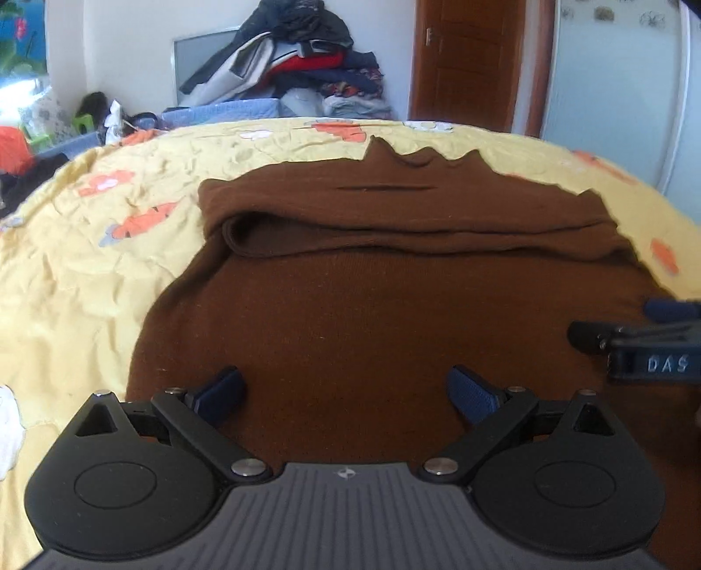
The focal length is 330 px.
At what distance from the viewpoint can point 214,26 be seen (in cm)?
154.6

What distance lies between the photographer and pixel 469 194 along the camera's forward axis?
11.14 inches

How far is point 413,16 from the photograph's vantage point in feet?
5.36

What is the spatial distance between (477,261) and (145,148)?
1.814 feet

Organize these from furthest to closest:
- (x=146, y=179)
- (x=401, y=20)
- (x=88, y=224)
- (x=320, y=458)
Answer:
(x=401, y=20), (x=146, y=179), (x=88, y=224), (x=320, y=458)

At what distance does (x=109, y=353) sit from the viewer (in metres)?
0.15

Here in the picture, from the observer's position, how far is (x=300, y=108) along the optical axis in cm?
164.4

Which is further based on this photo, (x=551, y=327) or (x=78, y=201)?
(x=78, y=201)

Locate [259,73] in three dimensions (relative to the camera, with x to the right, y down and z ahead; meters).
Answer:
(-0.445, -1.136, 1.399)

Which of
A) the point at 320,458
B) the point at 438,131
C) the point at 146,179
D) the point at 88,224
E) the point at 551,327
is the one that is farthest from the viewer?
the point at 438,131

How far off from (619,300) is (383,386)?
0.616 feet

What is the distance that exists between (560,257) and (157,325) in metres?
0.27

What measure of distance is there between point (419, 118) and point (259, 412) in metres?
2.45

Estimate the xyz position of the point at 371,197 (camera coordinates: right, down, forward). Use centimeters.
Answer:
(2.2, -7.7, 26.3)

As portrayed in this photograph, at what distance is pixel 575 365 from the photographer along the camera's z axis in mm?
136

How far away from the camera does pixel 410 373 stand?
0.14 m

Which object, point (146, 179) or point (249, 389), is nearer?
point (249, 389)

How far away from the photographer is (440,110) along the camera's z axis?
2078mm

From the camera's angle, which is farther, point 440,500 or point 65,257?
point 65,257

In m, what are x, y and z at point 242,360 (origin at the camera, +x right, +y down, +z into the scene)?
(-0.046, 0.031, 0.140)

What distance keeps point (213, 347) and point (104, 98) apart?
2.71 m

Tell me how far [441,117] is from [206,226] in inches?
94.81

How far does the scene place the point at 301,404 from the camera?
0.409 ft
